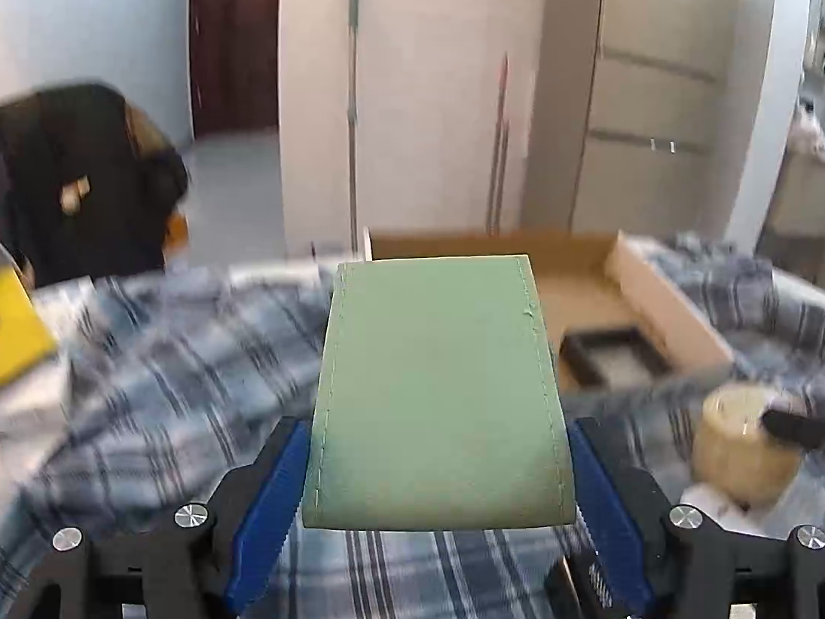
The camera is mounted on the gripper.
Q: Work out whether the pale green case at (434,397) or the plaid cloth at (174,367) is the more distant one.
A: the plaid cloth
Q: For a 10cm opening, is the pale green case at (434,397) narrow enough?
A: yes
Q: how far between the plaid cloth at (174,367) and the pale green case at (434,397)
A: 0.214m
